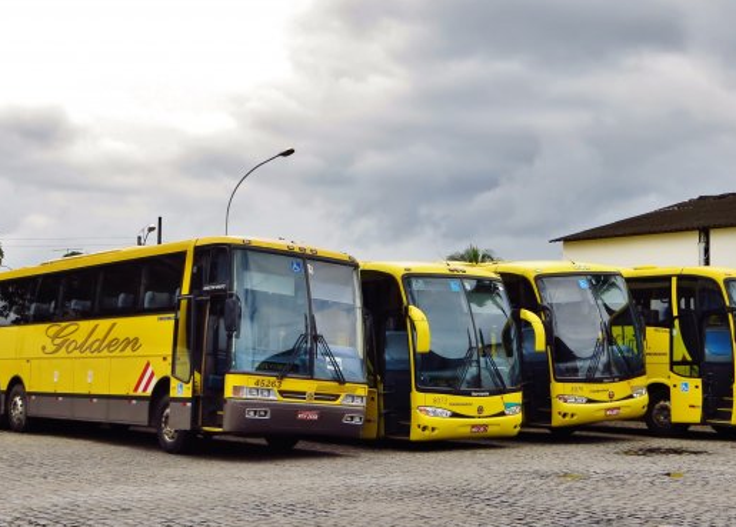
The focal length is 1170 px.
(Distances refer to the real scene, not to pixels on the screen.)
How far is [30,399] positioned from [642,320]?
38.7 feet

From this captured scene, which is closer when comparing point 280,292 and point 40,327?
point 280,292

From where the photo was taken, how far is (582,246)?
5145 centimetres

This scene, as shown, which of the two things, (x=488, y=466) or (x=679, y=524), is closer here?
(x=679, y=524)

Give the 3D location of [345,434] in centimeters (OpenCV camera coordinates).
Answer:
(-34, 254, 1731)

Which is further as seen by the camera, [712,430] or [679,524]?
[712,430]

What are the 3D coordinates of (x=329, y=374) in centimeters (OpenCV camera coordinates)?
(-57, 164, 1721)

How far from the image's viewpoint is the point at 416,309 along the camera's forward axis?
18.4 m

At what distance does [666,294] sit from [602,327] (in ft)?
9.42

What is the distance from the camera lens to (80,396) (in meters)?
20.7

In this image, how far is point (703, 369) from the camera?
22.4 m

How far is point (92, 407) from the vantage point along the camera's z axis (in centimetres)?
2018

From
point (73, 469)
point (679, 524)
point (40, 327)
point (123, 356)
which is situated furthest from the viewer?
point (40, 327)

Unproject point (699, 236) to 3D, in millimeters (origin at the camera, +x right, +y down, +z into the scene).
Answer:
(13004, -1064, 45642)

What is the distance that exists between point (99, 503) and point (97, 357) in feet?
29.3

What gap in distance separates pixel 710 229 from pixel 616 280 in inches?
985

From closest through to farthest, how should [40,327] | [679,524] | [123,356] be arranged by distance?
[679,524] < [123,356] < [40,327]

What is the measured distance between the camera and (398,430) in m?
19.0

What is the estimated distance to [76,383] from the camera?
20.9 meters

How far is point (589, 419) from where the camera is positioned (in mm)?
20406

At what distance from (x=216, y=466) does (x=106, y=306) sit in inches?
207

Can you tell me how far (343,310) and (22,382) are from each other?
859cm

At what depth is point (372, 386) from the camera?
64.2 ft
